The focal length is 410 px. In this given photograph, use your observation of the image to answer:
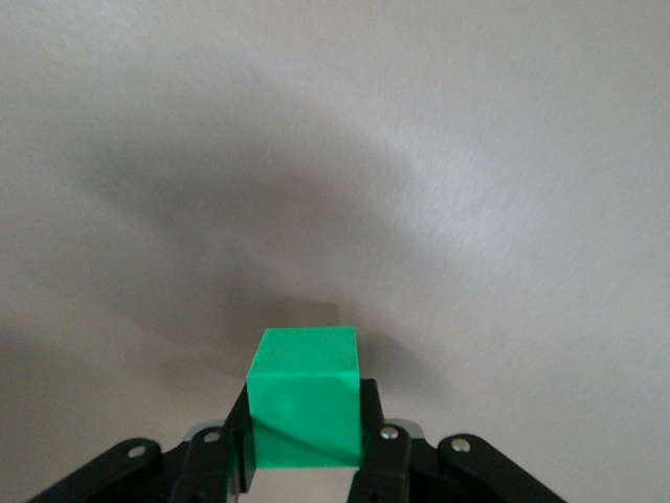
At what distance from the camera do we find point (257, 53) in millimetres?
156

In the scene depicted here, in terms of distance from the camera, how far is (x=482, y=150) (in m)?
0.16

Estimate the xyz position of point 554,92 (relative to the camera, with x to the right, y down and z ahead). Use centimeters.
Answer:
(8.4, -6.2, 15.5)

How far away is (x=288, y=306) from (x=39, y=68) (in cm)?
13.8

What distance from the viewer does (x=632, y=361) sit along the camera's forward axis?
0.567ft

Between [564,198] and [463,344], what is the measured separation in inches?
2.86

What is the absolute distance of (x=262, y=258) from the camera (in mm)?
171

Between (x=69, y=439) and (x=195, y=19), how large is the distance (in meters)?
0.20

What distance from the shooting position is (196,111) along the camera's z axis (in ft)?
0.53

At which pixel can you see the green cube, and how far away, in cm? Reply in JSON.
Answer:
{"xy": [304, 402], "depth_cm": 12.5}

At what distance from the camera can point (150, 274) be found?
0.17 meters

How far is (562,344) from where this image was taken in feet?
0.57

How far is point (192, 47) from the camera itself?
0.514 feet

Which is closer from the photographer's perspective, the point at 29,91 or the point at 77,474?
the point at 77,474

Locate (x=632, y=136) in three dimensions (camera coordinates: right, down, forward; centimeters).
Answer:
(11.5, -4.5, 15.7)

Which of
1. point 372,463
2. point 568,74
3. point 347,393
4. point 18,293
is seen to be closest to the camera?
point 372,463

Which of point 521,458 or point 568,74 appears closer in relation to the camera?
point 568,74

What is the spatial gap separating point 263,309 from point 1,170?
12.4cm
